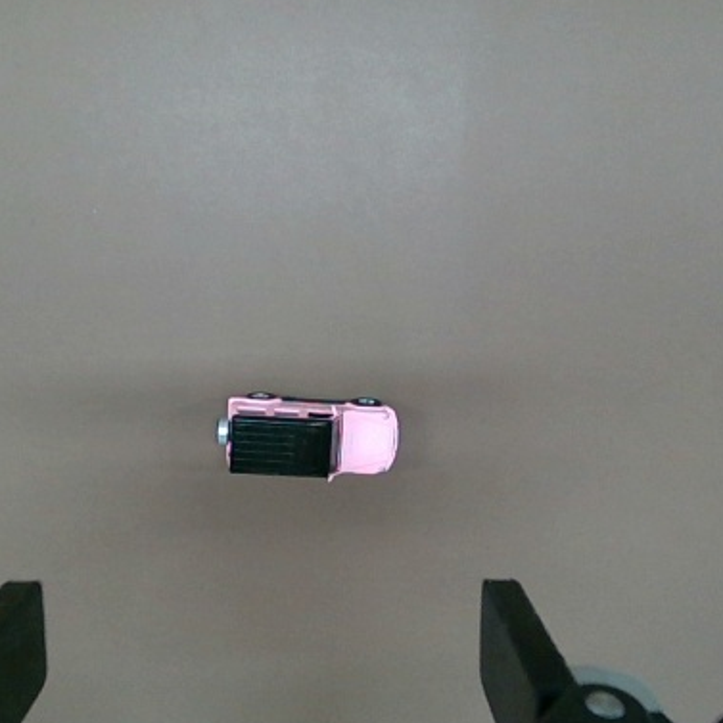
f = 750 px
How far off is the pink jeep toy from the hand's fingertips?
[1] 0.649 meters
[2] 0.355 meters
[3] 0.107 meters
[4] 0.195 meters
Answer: 2
